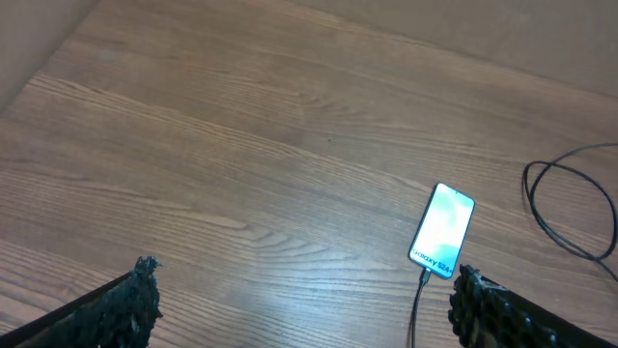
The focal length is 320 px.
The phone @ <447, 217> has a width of 7.6 cm.
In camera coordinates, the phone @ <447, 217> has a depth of 55.2 cm.
